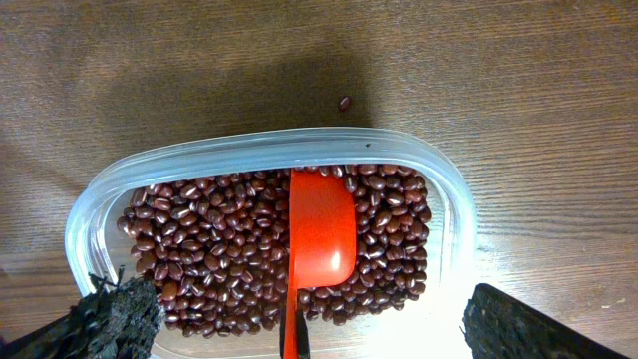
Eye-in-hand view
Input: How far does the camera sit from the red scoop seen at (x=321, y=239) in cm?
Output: Estimated at 13.6 cm.
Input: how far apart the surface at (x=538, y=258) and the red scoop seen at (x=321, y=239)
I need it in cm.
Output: It's about 18.0 cm.
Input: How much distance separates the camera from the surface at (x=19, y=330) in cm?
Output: It's roughly 23.4 cm from the lens.
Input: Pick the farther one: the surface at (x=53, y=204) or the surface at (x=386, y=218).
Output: The farther one is the surface at (x=53, y=204).
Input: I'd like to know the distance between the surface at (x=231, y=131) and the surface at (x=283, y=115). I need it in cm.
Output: It comes to 3.1 cm.
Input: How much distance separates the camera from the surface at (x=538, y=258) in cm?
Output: The surface at (x=538, y=258) sits about 22.4 cm away.
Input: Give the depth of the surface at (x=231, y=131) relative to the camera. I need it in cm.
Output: The surface at (x=231, y=131) sits about 18.3 cm away.
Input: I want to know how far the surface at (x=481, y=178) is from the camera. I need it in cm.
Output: About 19.9 cm from the camera.
